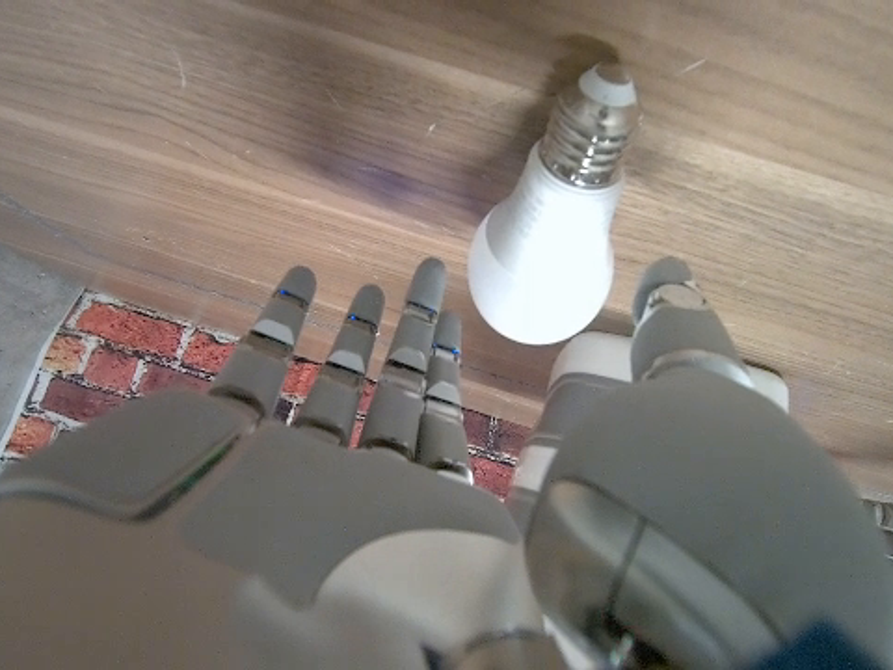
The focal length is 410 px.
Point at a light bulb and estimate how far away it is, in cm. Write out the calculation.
Position in the image: (544, 263)
Endpoints: (529, 343), (568, 92)
Apparent size = √((568 - 529)² + (343 - 92)²) = 254 px
True size ≈ 8.4 cm
Depth = focal length × true size / apparent size = 410 × 8.4 / 254 = 13.6 cm
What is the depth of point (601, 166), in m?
0.123
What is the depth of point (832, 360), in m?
0.236
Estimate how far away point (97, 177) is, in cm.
29.8
